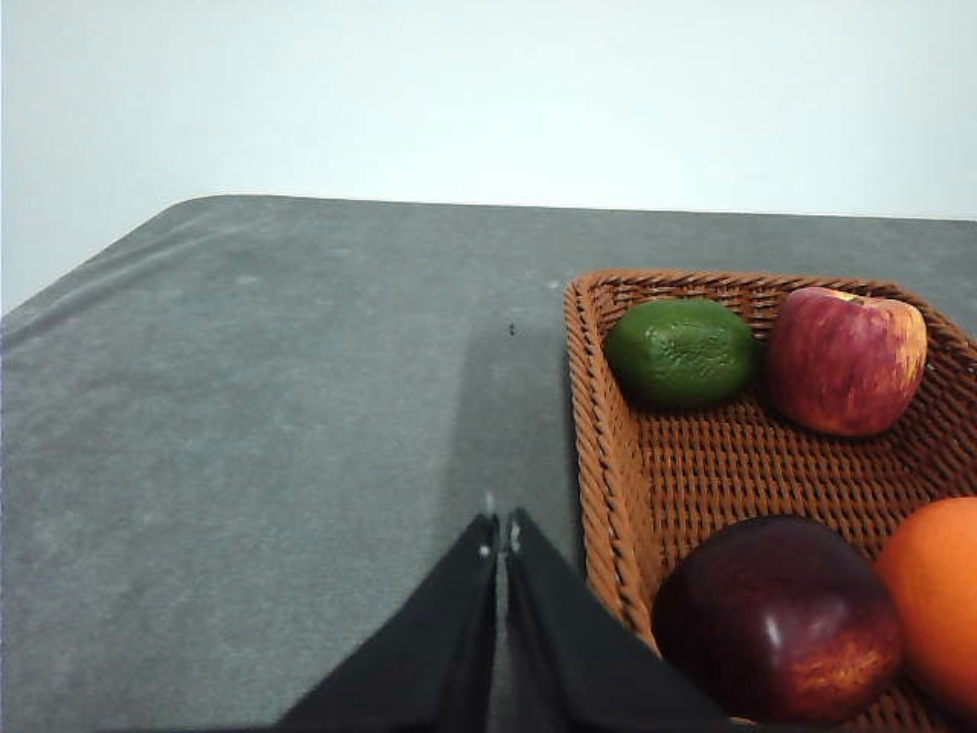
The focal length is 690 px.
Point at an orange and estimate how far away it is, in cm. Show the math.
Location: (927, 561)
Edges: (926, 506), (926, 689)
Size in the image = 689 − 506 = 183 px
True size ≈ 5.9 cm
Depth = focal length × true size ÷ size in the image = 690 × 5.9 ÷ 183 = 22.2 cm
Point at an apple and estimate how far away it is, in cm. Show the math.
Location: (846, 355)
Edges: (832, 432), (856, 295)
Size in the image = √((856 − 832)² + (432 − 295)²) = 139 px
True size ≈ 6.7 cm
Depth = focal length × true size ÷ size in the image = 690 × 6.7 ÷ 139 = 33.3 cm
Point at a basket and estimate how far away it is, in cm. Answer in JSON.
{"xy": [669, 477], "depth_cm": 32.6}
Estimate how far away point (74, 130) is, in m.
0.699
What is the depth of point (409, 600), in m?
0.093
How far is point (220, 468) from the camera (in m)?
0.341
